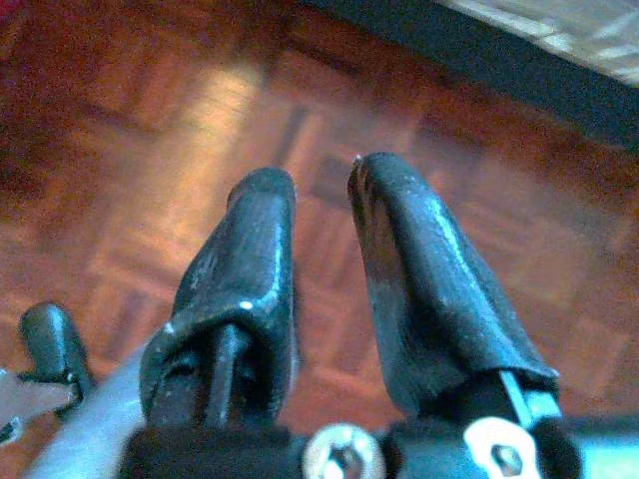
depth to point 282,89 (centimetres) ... 63.4
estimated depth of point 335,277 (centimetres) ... 66.5
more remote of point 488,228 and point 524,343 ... point 488,228
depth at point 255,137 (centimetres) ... 63.8
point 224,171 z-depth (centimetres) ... 63.8
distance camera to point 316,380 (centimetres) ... 67.9
